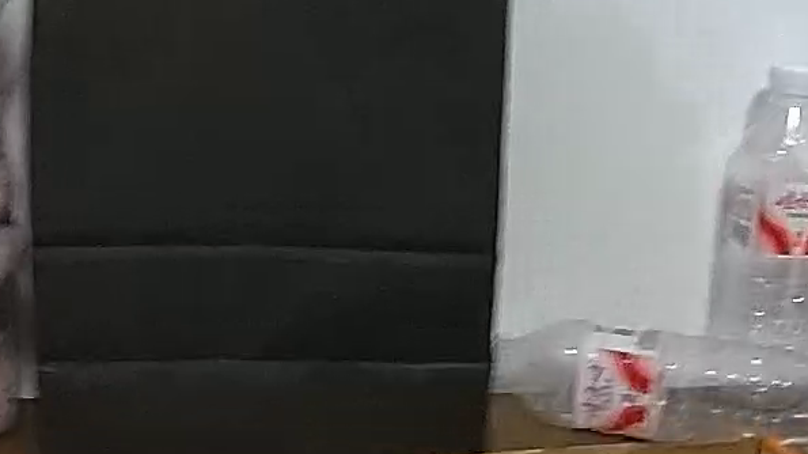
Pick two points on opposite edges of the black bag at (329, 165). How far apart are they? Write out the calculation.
Real size ~ 24.8 cm
Edges: (29, 164), (499, 167)
Size in the image = sqrt((499 - 29)**2 + (167 - 164)**2) = 470 px
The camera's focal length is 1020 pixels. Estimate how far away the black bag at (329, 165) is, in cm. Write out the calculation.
Depth = focal length * real size / size in the image = 1020 * 24.8 / 470 = 53.8 cm
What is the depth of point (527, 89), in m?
0.637
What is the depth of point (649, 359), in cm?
59.9
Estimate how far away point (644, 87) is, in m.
0.646
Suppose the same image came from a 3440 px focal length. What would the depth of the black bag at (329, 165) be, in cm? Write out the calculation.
Depth = focal length * real size / size in the image = 3440 * 24.8 / 470 = 181.5 cm
